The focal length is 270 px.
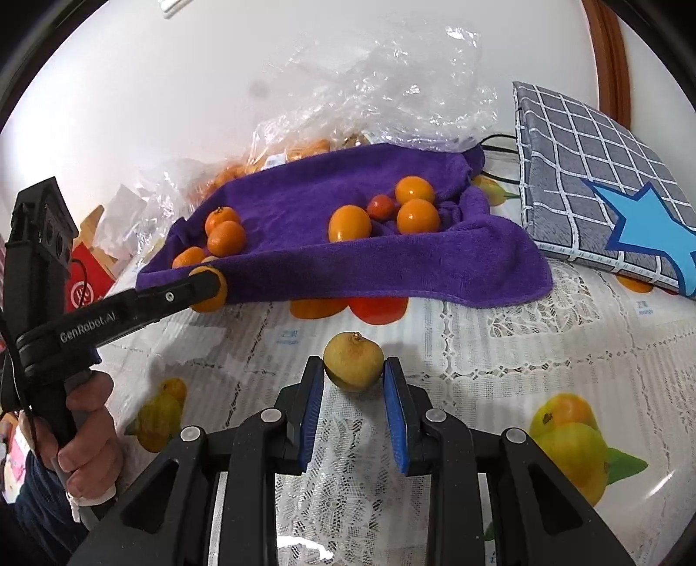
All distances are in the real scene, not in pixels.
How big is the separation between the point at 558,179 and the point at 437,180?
0.125 m

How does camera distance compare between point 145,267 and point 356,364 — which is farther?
point 145,267

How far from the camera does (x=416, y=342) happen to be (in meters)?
0.142

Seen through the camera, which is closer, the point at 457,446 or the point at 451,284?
the point at 457,446

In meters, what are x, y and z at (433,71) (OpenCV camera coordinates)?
(0.094, -0.263, 0.221)

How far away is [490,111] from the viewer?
0.712ft

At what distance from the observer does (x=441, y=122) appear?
0.256m

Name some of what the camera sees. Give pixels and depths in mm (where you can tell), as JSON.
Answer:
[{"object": "towel", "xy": [392, 266], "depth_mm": 155}, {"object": "lace tablecloth", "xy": [500, 348]}, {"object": "blue star", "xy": [600, 192]}, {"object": "red box", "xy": [92, 287]}, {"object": "small yellow-brown fruit", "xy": [353, 359], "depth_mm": 111}]

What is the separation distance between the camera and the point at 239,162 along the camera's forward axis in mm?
452

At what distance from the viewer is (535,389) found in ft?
0.338

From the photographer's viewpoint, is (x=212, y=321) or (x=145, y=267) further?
(x=145, y=267)

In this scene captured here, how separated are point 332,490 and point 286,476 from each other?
0.024 metres

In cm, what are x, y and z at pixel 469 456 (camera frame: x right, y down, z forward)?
(3.1, 4.3, 5.8)

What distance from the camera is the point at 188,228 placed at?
0.930ft

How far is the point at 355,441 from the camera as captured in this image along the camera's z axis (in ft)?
0.370

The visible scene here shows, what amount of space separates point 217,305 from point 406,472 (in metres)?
0.156

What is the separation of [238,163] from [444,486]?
565 mm

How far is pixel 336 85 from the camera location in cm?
33.7
